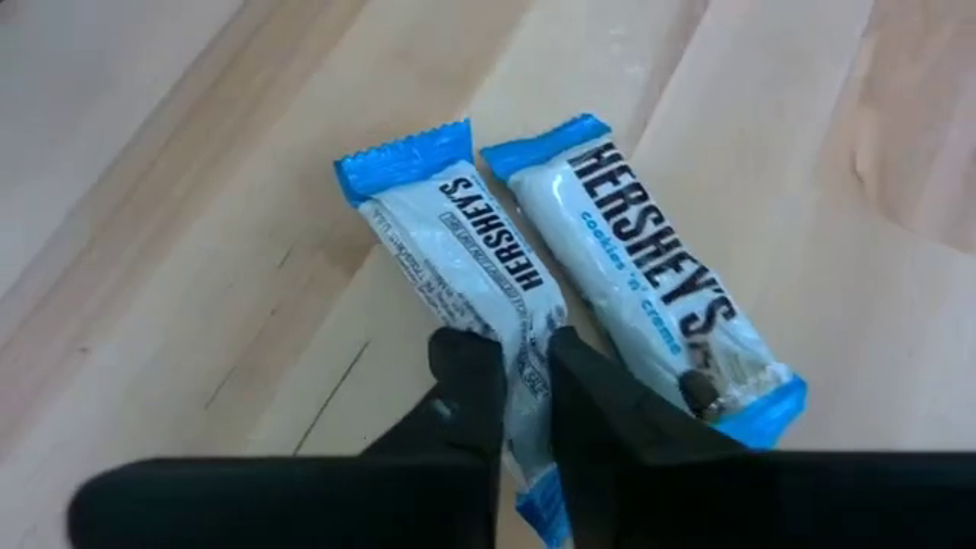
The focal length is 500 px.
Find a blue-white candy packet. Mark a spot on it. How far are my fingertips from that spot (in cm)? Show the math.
Where the fingertips would meet: at (533, 356), depth ≈ 10.9 cm
Blue-white candy packet: at (693, 349), depth ≈ 9.3 cm
Ahead = object depth - fingertip depth = 9.3 - 10.9 = -1.6 cm
Right of the fingertips ≈ 2.8 cm
Down from the fingertips ≈ -0.4 cm
Total distance = √(ahead² + right² + down²) = √((-1.6)² + 2.8² + (-0.4)²) = 3.2 cm
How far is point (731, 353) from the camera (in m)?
0.092
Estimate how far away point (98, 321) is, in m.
0.104
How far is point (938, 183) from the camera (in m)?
0.115
